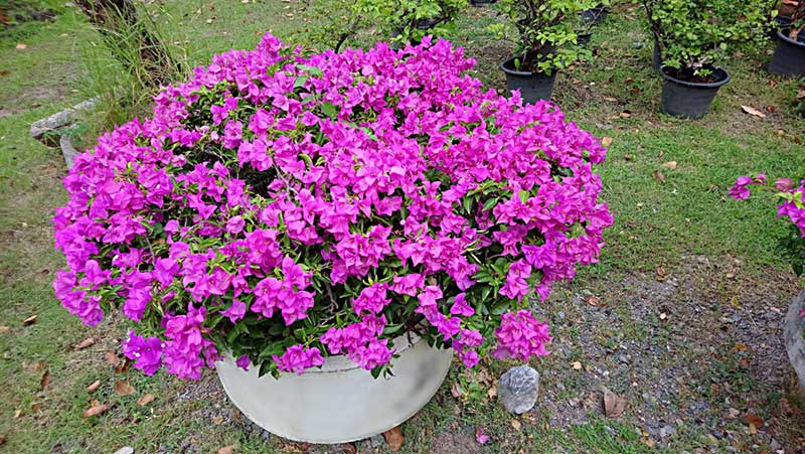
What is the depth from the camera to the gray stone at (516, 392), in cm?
229.7
